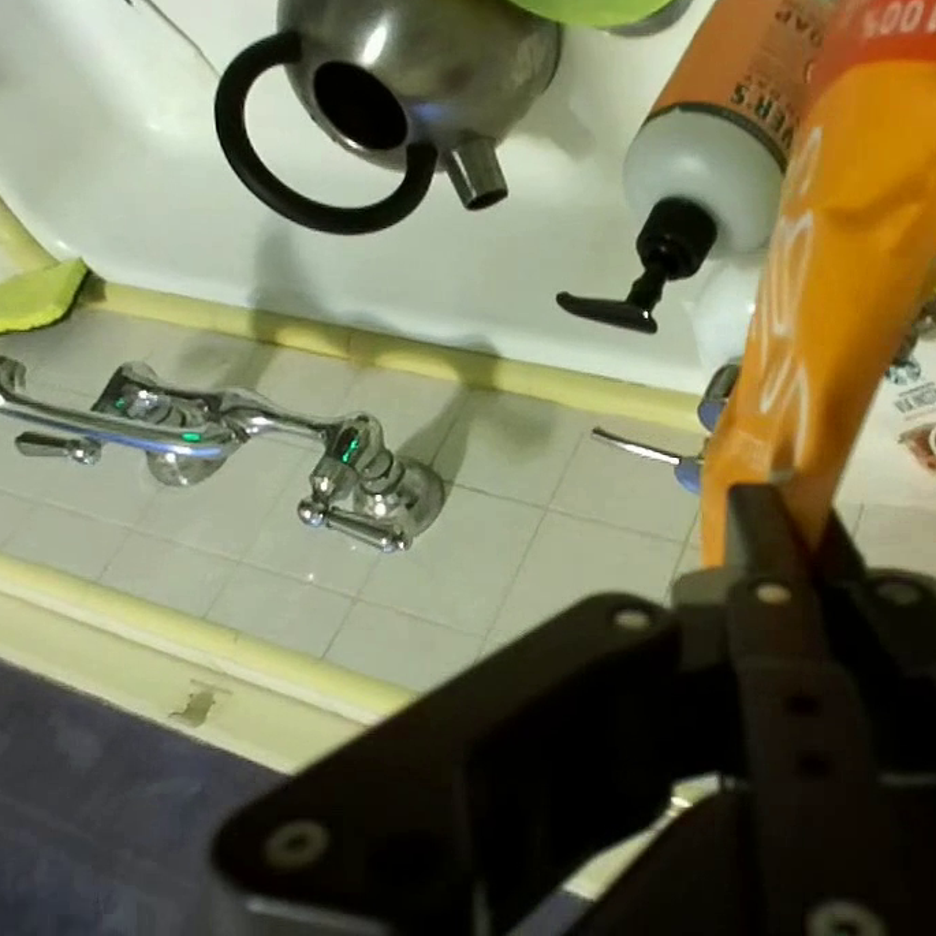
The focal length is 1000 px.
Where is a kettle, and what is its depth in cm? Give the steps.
Location: (416, 56)
Edges: (258, 42), (501, 138)
Apparent size = √((501 - 258)² + (138 - 42)²) = 261 px
Physical size ≈ 17.0 cm
Depth = focal length · physical size / apparent size = 1000 · 17.0 / 261 = 65.1 cm
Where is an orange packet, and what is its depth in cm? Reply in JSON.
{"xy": [884, 189], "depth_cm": 14.5}
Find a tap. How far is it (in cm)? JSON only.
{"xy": [373, 500], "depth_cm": 72.7}
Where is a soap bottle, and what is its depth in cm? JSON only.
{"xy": [708, 155], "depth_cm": 37.9}
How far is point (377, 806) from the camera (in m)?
0.090
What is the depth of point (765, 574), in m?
0.134
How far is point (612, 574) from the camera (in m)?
0.703
